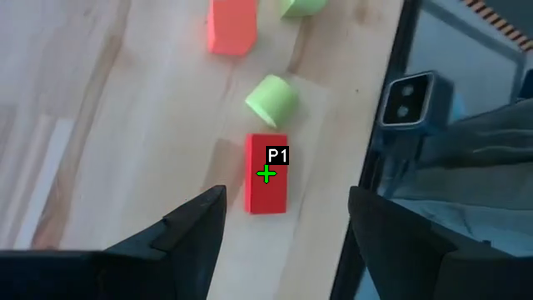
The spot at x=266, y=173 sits 8.8 centimeters from the gripper's fingertips.
